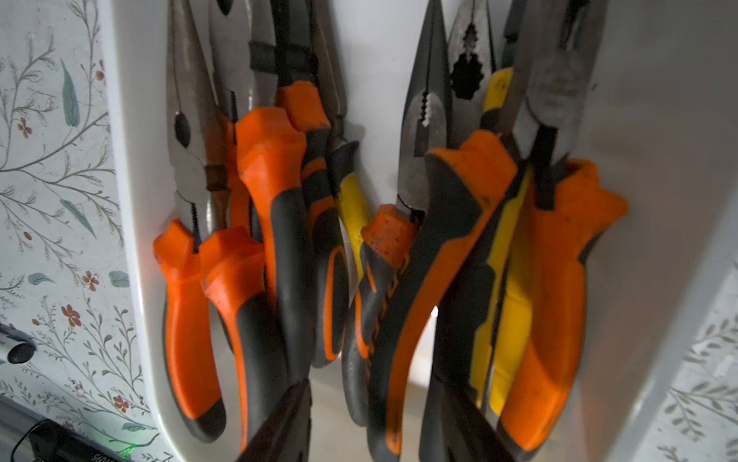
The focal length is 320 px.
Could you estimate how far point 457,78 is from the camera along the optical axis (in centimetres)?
11.3

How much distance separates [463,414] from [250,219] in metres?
0.092

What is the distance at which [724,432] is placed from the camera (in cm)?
13.3

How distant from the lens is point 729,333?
0.399ft

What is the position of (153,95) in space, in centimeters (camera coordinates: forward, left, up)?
(10.5, 7.1, 4.1)

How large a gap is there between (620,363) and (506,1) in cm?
11.6

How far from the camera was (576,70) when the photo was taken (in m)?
0.079

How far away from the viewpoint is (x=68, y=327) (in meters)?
0.263

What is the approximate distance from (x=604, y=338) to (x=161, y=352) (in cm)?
15.8

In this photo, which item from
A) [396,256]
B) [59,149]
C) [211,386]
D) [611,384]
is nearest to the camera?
[611,384]

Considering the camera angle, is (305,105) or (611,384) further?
(305,105)

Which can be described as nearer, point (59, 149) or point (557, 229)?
point (557, 229)

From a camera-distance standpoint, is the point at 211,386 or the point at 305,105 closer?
the point at 305,105

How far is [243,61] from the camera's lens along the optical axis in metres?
0.104

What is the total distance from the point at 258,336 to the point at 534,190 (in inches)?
3.91

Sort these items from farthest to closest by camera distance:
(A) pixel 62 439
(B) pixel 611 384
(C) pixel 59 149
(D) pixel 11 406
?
1. (D) pixel 11 406
2. (A) pixel 62 439
3. (C) pixel 59 149
4. (B) pixel 611 384

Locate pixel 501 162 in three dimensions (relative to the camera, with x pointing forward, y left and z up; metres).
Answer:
(0.084, -0.035, 0.017)

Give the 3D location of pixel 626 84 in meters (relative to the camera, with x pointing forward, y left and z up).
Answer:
(0.109, -0.092, 0.049)

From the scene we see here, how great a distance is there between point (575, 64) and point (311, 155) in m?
0.090

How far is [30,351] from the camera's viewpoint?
285mm

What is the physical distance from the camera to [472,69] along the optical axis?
110mm

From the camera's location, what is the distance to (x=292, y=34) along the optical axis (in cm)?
11.5

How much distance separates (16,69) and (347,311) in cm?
25.0
